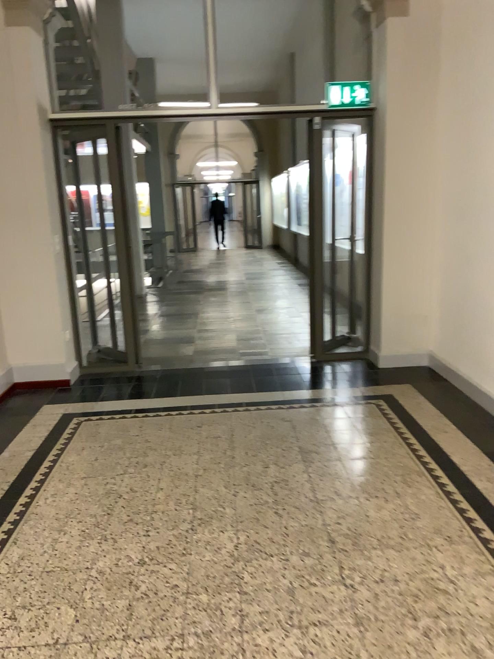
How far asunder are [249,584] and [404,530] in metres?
0.75

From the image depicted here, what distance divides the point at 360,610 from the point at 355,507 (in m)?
0.68

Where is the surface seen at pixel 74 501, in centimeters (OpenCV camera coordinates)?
(-87, 88, 276)

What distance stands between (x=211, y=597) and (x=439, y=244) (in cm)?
344

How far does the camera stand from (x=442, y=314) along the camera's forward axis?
14.9 ft

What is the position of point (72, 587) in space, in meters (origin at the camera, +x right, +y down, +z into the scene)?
(-0.69, 1.01, 2.14)

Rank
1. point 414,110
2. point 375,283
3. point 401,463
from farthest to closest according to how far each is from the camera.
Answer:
1. point 375,283
2. point 414,110
3. point 401,463

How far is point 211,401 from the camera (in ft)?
13.3

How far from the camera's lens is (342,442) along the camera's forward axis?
3318 millimetres

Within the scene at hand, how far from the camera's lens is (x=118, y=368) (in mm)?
4902

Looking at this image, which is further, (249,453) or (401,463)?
(249,453)

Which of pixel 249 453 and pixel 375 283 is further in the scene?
pixel 375 283

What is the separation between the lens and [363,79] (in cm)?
464

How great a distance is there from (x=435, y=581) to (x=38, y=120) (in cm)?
416

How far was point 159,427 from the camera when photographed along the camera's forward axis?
365 centimetres

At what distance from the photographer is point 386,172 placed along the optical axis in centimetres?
443

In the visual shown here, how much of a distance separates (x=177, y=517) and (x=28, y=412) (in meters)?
1.97

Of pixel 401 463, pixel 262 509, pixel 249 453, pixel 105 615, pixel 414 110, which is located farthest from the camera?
pixel 414 110

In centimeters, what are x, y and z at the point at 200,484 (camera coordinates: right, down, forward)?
(-25, 82, 288)

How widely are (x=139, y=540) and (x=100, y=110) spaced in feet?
11.6

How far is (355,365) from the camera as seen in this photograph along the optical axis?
4781 mm

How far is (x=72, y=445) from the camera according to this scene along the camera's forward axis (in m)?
3.43

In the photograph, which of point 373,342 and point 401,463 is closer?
point 401,463
